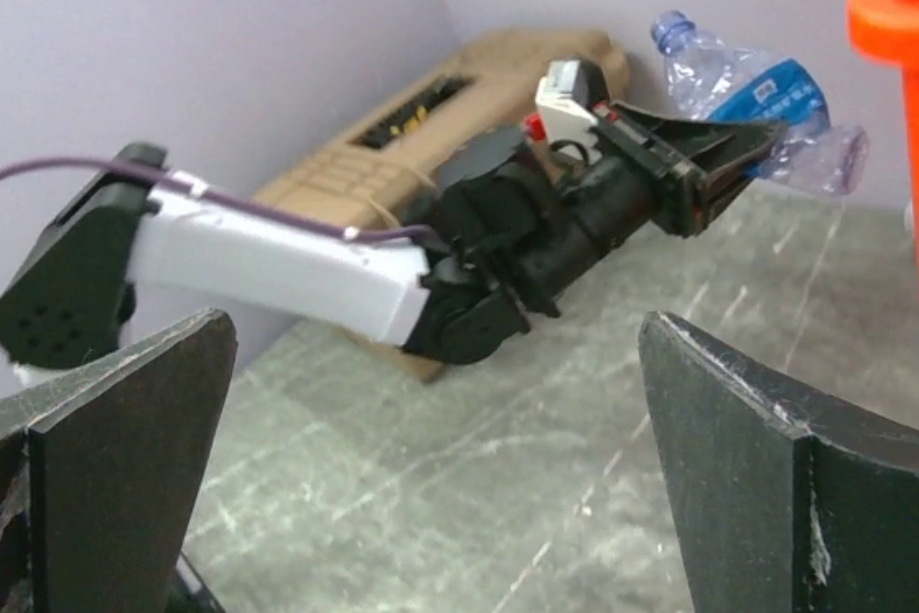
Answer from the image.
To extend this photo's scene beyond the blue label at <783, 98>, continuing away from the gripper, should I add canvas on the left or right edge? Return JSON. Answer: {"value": "right"}
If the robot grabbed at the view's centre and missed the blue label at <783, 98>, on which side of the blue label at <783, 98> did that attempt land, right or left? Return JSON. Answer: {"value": "left"}
